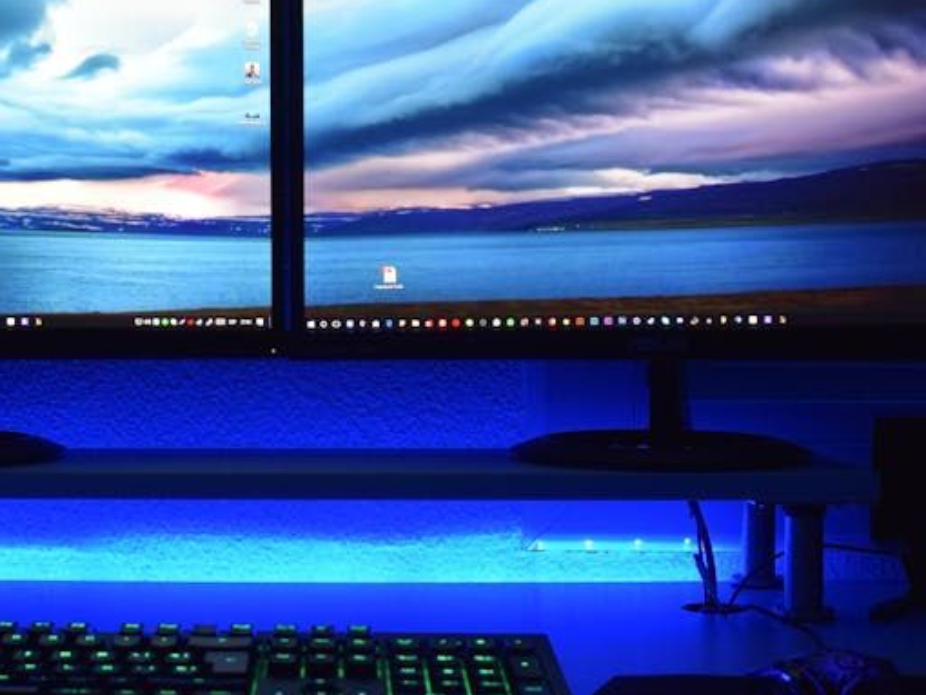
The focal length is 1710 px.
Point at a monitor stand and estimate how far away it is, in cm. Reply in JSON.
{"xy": [660, 438], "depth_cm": 117.0}
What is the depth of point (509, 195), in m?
1.18
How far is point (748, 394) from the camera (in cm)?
134.7
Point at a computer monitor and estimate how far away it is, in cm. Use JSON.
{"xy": [685, 135], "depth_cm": 115.0}
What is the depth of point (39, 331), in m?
1.18
